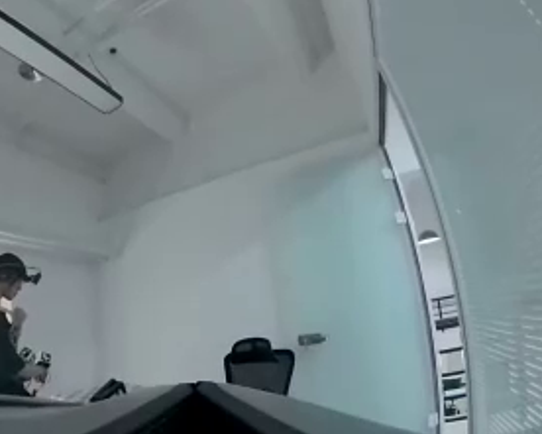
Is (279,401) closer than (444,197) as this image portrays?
Yes

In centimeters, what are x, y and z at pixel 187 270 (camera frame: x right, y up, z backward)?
(-76.7, -49.5, -264.7)

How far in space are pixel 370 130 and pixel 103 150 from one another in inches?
114.18

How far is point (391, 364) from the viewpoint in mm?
1942

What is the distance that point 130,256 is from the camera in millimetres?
2924

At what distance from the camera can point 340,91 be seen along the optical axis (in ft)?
8.929

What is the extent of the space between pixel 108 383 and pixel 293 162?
2278 millimetres

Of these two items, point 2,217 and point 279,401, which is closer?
point 279,401

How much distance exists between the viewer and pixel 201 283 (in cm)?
256.1

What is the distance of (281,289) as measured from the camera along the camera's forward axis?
2326 millimetres

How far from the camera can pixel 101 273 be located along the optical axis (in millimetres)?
3002

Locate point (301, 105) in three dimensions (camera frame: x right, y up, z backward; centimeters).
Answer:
(31.0, 105.7, -280.0)

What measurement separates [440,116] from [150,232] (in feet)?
8.928

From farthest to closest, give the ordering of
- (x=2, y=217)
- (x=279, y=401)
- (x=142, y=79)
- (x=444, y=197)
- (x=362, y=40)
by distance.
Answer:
1. (x=142, y=79)
2. (x=2, y=217)
3. (x=362, y=40)
4. (x=444, y=197)
5. (x=279, y=401)

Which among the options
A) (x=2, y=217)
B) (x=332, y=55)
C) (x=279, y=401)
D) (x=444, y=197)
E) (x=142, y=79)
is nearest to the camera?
(x=279, y=401)

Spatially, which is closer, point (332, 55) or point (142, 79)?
point (142, 79)

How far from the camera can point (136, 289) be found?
277.4cm

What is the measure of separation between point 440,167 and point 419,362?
143.4cm

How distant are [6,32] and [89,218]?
7.361ft

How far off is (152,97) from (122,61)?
486 millimetres

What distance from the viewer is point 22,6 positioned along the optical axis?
4.614 ft

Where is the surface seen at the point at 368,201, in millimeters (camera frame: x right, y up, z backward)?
(756, 125, -2339)

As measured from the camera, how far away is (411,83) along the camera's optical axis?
3.919ft
